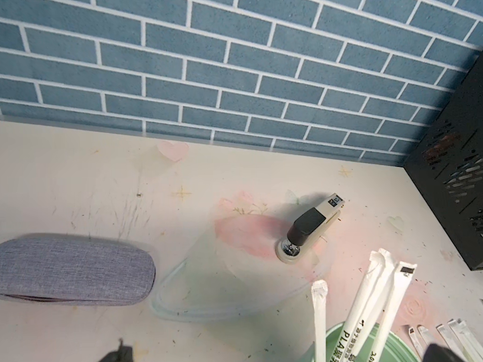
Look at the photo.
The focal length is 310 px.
Could you tell me how far to the left or right the grey fabric case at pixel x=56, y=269 is from the fingers, in inches?
My estimate is 8.9 inches left.
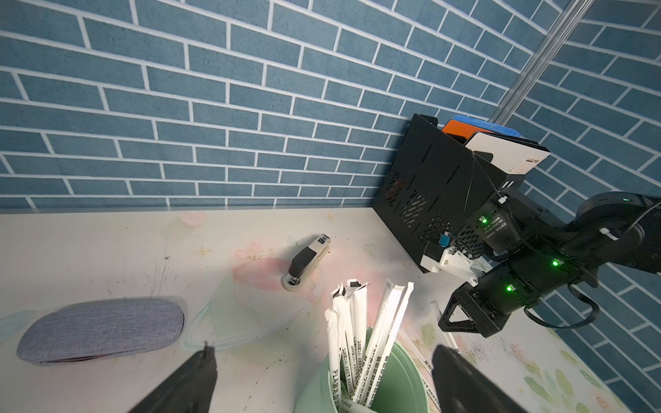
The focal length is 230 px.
Could you tell me how far to the left or right the mint-green cup is from the fingers, in inches?
My estimate is 3.2 inches right.
